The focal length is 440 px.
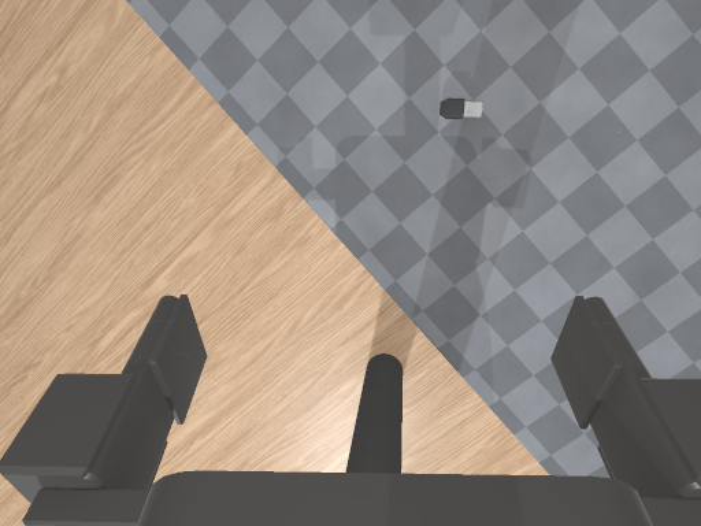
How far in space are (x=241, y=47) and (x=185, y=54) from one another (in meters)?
0.053

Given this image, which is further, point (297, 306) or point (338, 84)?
point (297, 306)

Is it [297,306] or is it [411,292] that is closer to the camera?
[411,292]

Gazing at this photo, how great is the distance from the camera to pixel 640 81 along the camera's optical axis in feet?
1.186

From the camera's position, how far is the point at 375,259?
1.372 feet

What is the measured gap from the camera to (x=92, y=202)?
109.4cm

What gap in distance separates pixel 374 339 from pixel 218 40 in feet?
2.630

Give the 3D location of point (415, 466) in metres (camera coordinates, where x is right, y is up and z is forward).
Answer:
(0.166, -0.520, 1.133)

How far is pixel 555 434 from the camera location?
1.416 feet

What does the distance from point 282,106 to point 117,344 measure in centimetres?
101.1

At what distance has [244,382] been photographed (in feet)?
3.755

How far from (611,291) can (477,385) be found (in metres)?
0.149

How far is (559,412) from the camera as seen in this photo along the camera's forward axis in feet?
1.399

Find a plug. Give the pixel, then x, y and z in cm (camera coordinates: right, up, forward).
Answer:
[460, 108], at (9.2, 12.9, 37.0)

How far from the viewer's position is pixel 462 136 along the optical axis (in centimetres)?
38.7

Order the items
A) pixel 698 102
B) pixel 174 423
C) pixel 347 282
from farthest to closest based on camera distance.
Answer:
1. pixel 174 423
2. pixel 347 282
3. pixel 698 102

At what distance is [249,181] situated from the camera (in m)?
1.036

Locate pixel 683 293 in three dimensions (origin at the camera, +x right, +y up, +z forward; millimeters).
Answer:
(294, -27, 391)
